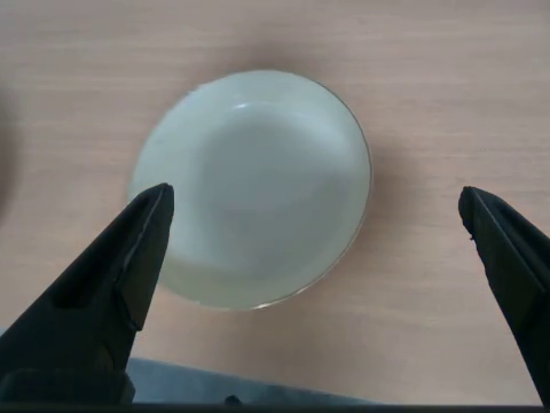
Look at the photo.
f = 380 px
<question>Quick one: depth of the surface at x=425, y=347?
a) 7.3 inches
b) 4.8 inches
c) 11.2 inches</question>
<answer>a</answer>
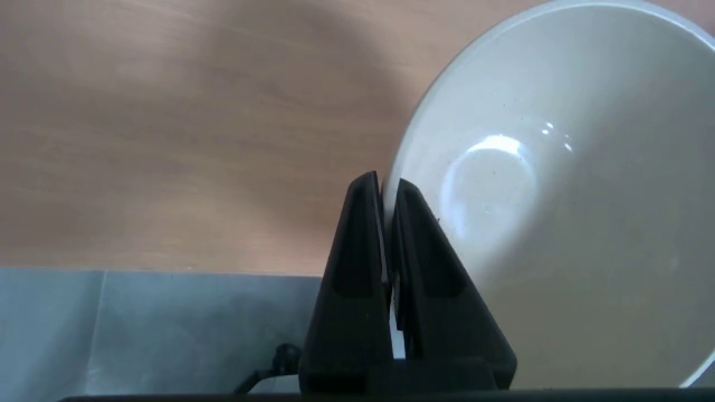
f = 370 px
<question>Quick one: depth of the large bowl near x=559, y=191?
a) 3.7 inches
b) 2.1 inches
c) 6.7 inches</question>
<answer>c</answer>
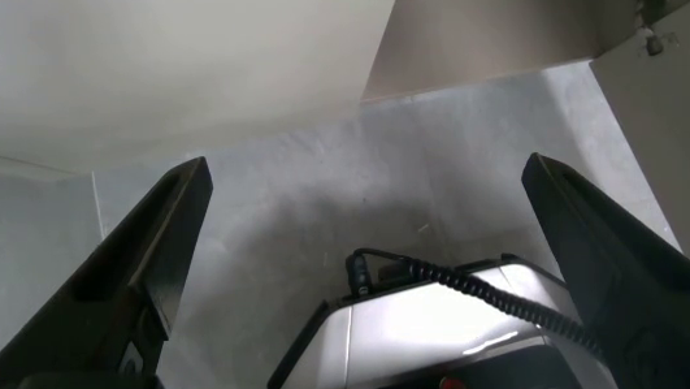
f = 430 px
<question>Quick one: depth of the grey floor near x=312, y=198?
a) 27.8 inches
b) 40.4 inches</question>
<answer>a</answer>
